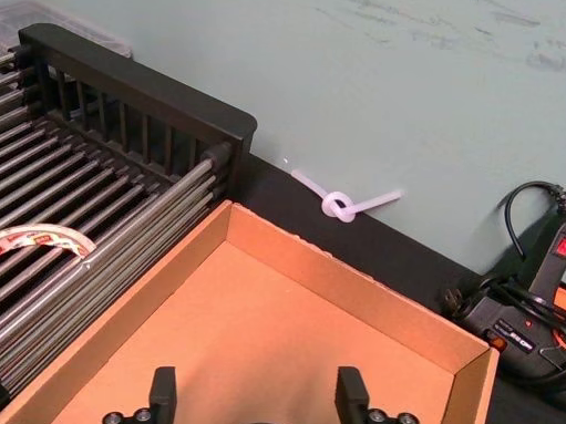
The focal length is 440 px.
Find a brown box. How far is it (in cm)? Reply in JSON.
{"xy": [255, 313], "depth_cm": 30.0}
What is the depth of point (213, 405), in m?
0.253
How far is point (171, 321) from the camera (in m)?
0.286
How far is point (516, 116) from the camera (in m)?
0.276
